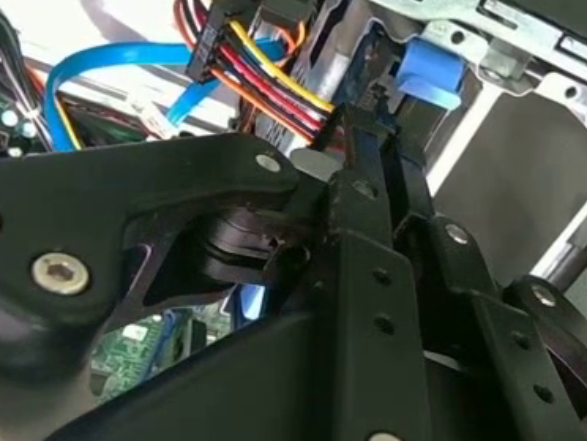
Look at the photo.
Q1. Camera distance of point (545, 365) (inches)?
A1. 3.5

Q2. Estimate the distance that separates point (158, 346) and point (545, 365). Report lengths in inches.
A2. 13.3

Q3. which one is more distant point (354, 201) or point (115, 204)
A3. point (354, 201)

Q4. 30 inches — is point (158, 346) closer than that to the camera? Write 1 for yes and 0 for no.
A4. 1

Q5. In this picture, how far from the camera is point (363, 100) (inches)?
A5. 6.5

Q6. From the camera's point of view, is point (98, 122) more than 21 inches away? Write 1 for yes and 0 for no.
A6. 0

Q7. Estimate the distance from the camera to point (538, 122). Report lengths in inches.
A7. 9.1

Q8. Distance from point (354, 201) to point (98, 122) (inches)?
A8. 9.1

